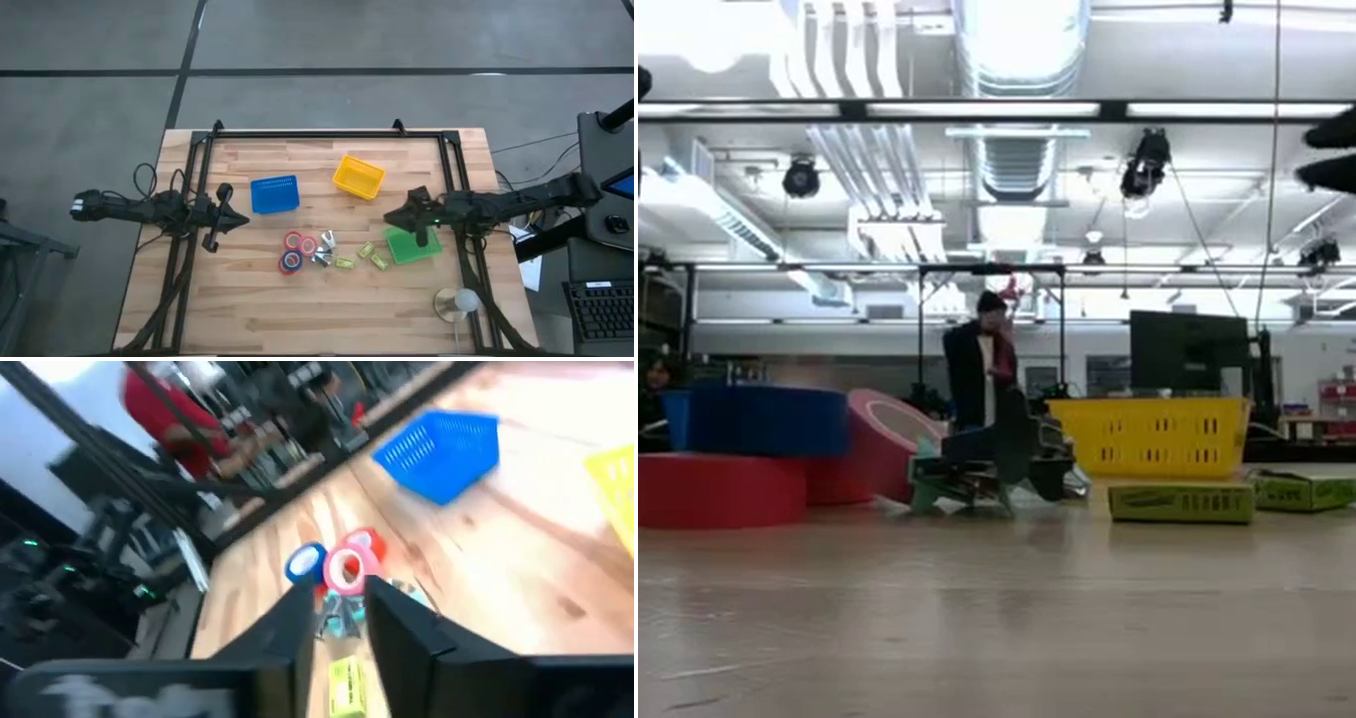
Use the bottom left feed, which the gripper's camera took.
How far is the blue roll at <305, 562> beyond where the jaws currently end, along the gripper axis (inches)? Use a full sentence.
=> For the fingertips to be even with the blue roll at <305, 562>, the arm must advance 11.0 in.
Left/right offset of the blue roll at <305, 562> with respect to the end effector (inches)? Use a full sentence.
=> To line the gripper up with the blue roll at <305, 562>, it needs to move 1.0 in left.
